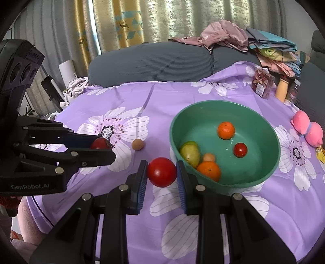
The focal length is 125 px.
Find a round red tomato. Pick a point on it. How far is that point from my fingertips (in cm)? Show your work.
Where the fingertips would meet: pixel (164, 167), depth ≈ 12.9 cm
Round red tomato: pixel (162, 172), depth ≈ 10.4 cm
Forward = object depth − fingertip depth = 10.4 − 12.9 = -2.5 cm
Right of the fingertips ≈ -0.2 cm
Down from the fingertips ≈ -0.3 cm
Total distance = √(forward² + right² + down²) = √((-2.5)² + (-0.2)² + (-0.3)²) = 2.5 cm
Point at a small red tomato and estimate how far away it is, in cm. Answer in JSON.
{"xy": [240, 150], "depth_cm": 21.3}
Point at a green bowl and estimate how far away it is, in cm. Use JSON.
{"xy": [264, 130], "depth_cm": 19.1}
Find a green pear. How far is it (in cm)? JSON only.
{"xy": [190, 154], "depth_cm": 19.5}
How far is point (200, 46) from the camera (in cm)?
50.5
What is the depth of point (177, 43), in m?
0.532
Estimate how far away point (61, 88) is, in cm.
106.1
